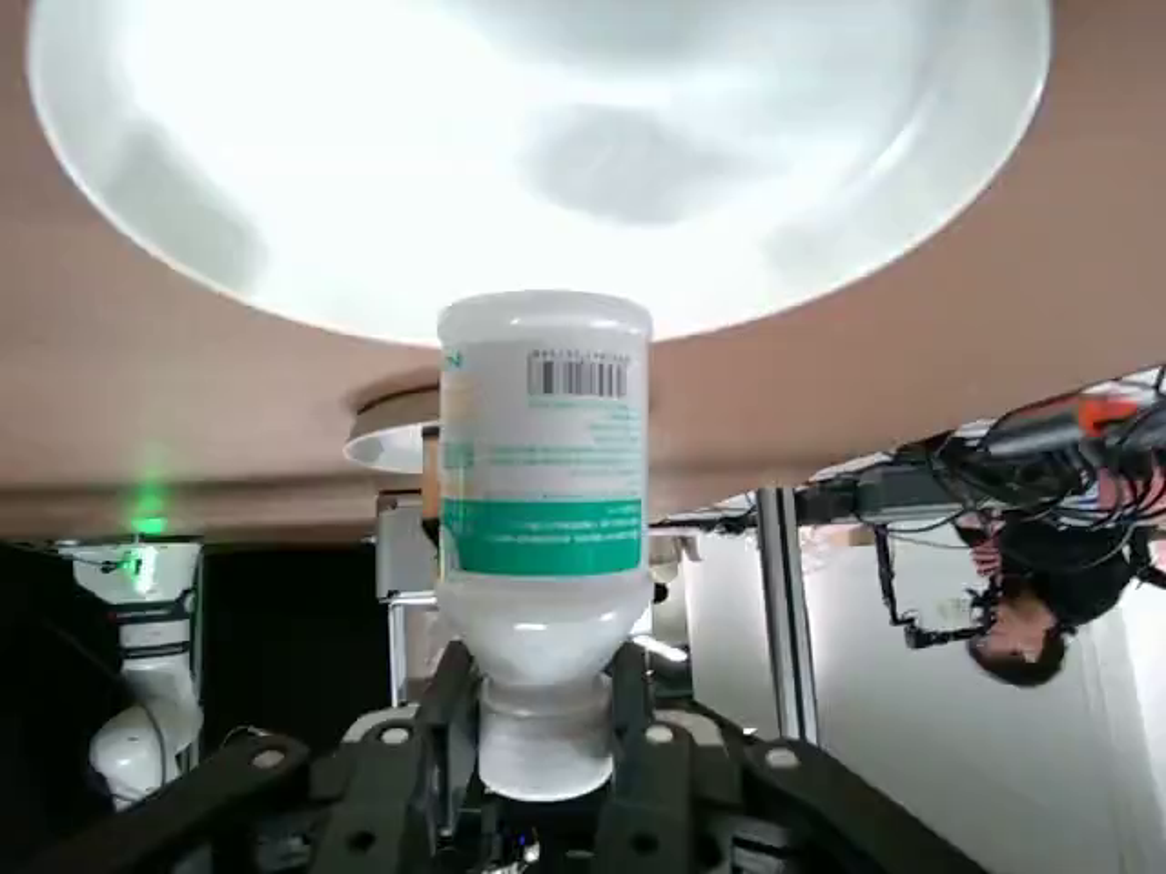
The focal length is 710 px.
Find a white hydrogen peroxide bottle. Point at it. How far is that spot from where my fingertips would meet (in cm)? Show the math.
Where the fingertips would meet: at (548, 676), depth ≈ 15.6 cm
White hydrogen peroxide bottle: at (543, 587), depth ≈ 12.9 cm
Forward = object depth - fingertip depth = 12.9 - 15.6 = -2.7 cm
Right of the fingertips ≈ 0.1 cm
Down from the fingertips ≈ -2.5 cm
Distance = √(forward² + right² + down²) = √((-2.7)² + 0.1² + (-2.5)²) = 3.7 cm
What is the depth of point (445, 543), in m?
0.14
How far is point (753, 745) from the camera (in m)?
0.11
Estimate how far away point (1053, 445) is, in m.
0.53
